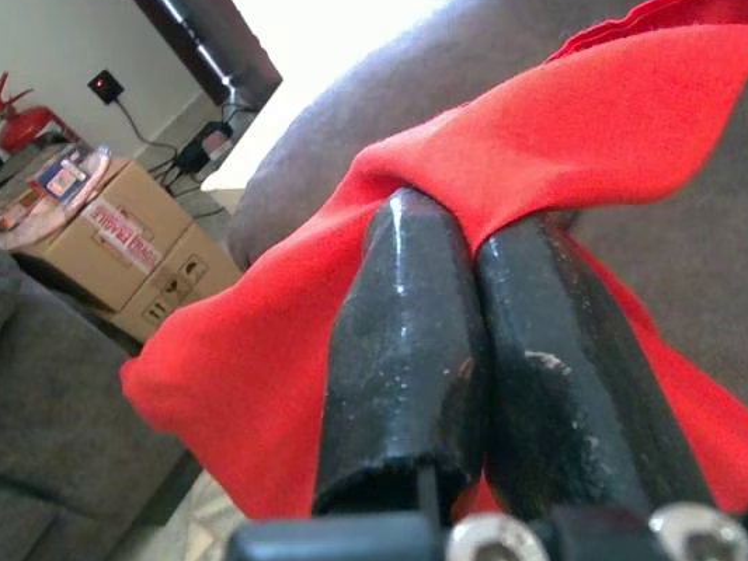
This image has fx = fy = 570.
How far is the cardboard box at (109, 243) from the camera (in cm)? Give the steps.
Physical size ≈ 16.5 cm
Endpoints: (80, 214), (143, 279)
Size in the image = √((143 − 80)² + (279 − 214)²) = 91 px
Distance = focal length × physical size ÷ size in the image = 570 × 16.5 ÷ 91 = 103.4 cm
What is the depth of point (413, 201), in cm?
7.6
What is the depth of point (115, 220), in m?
1.02
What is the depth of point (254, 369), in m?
0.11
